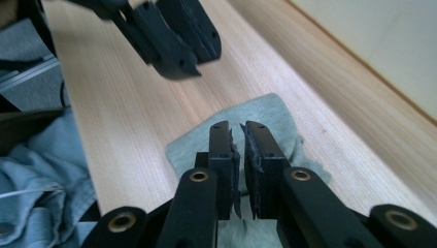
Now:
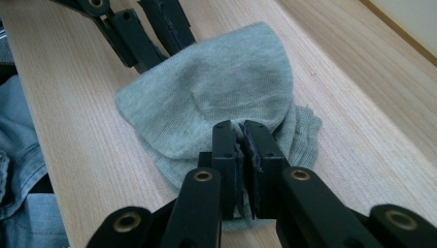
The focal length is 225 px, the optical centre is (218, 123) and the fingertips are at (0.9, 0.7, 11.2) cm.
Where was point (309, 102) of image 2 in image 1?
[321, 156]
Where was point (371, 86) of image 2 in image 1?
[376, 142]
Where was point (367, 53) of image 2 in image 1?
[371, 112]
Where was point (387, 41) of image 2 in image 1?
[388, 101]
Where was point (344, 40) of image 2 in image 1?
[350, 100]
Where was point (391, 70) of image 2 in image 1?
[393, 128]
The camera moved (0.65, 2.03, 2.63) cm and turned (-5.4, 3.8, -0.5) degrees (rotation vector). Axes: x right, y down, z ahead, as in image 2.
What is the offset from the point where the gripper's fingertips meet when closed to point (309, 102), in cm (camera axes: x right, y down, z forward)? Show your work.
Same point in image 1: (321, 156)
Lens distortion: small
Corrected for the turn = (321, 156) rotated by (5.4, -3.8, 0.5) degrees = (302, 135)
Parallax in y = 135 - 102 = 33 px
Pixels from centre = 135 - 123 = 12 px
Depth = (focal length · move down - pixels from centre · move ahead) / parallax = (225 · 2.03 - 12 · 2.63) / 33 = (456.75 - 31.56) / 33 = 425.19 / 33 = 12.9 cm
Right of the camera = (x - centre x) · depth / focal length = (309 - 218) · 12.9 / 225 = 5.2 cm
Down from the camera = (y - centre y) · depth / focal length = (102 - 123) · 12.9 / 225 = -1.2 cm
Offset = (right, down, depth) - fingertips = (5.2, -1.2, 12.9) - (0.9, 0.7, 11.2) = (4.3, -1.9, 1.7) cm
Between the fingers? no
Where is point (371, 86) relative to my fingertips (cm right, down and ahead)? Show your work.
Same point in image 1: (376, 142)
Lens distortion: small
Corrected for the turn = (376, 142) rotated by (5.4, -3.8, 0.5) degrees = (354, 122)
Parallax in y = 122 - 86 = 36 px
Pixels from centre = 122 - 123 = -1 px
Depth = (focal length · move down - pixels from centre · move ahead) / parallax = (225 · 2.03 - (-1) · 2.63) / 36 = (456.75 - (-2.63)) / 36 = 459.38 / 36 = 12.8 cm
Right of the camera = (x - centre x) · depth / focal length = (371 - 218) · 12.8 / 225 = 8.7 cm
Down from the camera = (y - centre y) · depth / focal length = (86 - 123) · 12.8 / 225 = -2.1 cm
Offset = (right, down, depth) - fingertips = (8.7, -2.1, 12.8) - (0.9, 0.7, 11.2) = (7.8, -2.8, 1.6) cm
Between the fingers? no
